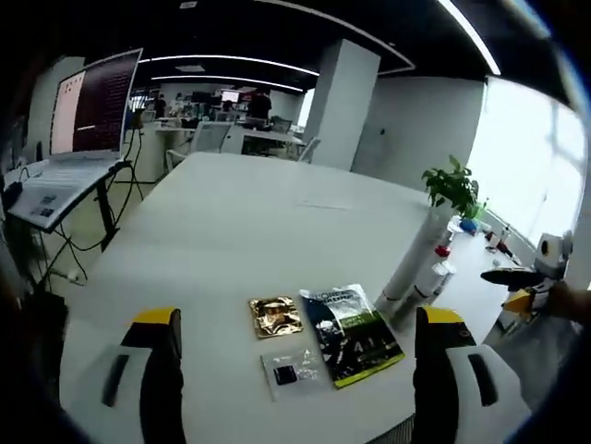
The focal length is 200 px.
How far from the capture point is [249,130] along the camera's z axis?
2.541 meters

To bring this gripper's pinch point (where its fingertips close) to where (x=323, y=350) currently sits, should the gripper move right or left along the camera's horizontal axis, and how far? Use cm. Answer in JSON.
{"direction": "right", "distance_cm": 3.4}

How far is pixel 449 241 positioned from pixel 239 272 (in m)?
0.344

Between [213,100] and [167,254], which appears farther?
[213,100]

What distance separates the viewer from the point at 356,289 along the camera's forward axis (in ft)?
1.061

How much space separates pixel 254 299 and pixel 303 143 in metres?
2.501

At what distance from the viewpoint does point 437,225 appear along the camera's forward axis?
21.0cm

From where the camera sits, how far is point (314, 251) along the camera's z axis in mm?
399

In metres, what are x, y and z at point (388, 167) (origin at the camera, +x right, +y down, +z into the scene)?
(1.591, -0.951, 3.131)

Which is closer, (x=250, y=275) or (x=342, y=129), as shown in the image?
(x=250, y=275)

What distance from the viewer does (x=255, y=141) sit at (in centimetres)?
319.5

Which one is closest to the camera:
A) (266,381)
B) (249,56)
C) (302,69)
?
(266,381)

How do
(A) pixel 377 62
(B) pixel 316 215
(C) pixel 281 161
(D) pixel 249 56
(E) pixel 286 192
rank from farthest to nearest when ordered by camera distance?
(D) pixel 249 56 > (A) pixel 377 62 > (C) pixel 281 161 > (E) pixel 286 192 > (B) pixel 316 215

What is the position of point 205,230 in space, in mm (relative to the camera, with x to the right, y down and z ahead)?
(-195, 20, 373)

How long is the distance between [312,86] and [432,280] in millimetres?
6431

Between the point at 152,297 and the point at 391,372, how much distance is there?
349 mm

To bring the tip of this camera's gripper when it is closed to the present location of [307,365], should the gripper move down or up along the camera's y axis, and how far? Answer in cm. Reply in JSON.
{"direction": "down", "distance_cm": 12.3}

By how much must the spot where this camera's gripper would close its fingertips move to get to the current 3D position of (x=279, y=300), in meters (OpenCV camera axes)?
(-0.027, 0.066, 0.147)

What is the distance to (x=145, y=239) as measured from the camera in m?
0.297

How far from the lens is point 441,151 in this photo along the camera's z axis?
6.891 ft

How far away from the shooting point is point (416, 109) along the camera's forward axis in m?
2.436

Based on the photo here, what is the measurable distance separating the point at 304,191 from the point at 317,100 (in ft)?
9.413

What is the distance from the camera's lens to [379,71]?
9.890 feet

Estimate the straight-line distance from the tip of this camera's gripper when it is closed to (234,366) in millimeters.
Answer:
141

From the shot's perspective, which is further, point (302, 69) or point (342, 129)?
point (302, 69)

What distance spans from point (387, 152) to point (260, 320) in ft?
11.892

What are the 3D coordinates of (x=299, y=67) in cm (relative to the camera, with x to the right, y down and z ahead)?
(1.5, -402.2, 393.0)
